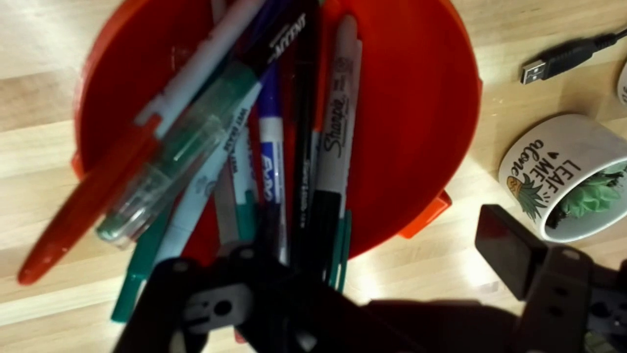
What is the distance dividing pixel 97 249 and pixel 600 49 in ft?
1.128

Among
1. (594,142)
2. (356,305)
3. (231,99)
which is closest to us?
(356,305)

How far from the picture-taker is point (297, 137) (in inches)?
6.02

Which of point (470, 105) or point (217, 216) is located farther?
point (217, 216)

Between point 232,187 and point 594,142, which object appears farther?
point 594,142

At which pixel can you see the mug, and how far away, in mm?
[417, 122], 162 mm

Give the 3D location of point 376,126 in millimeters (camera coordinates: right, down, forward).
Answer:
(31, -25, 177)

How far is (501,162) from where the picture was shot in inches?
10.89

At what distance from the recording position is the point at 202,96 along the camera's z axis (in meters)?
0.127

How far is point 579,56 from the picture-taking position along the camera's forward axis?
8.47 inches

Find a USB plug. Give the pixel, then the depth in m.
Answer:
(551, 64), 0.215 m

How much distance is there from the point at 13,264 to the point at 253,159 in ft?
0.650

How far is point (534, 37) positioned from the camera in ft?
0.687

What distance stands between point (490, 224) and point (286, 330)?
0.099 m

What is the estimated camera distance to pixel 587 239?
392 mm

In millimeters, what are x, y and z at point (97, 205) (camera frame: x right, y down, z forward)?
(-67, 9, 112)

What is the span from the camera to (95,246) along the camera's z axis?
0.241 metres

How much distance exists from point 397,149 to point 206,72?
0.300 ft

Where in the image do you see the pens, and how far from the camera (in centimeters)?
[275, 171], 14.9 centimeters

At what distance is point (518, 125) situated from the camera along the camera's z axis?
25.4cm
